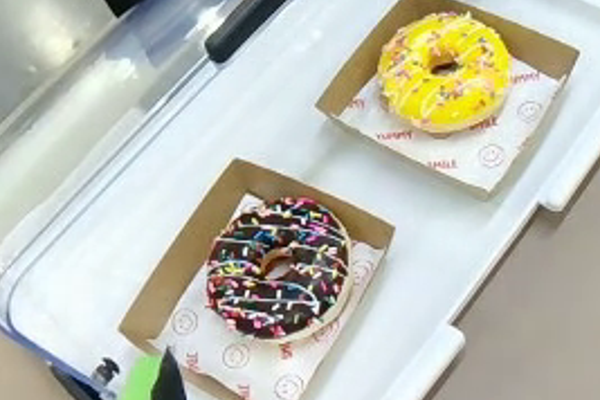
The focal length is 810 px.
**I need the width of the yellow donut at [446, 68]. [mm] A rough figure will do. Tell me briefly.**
Approximately 91 mm.

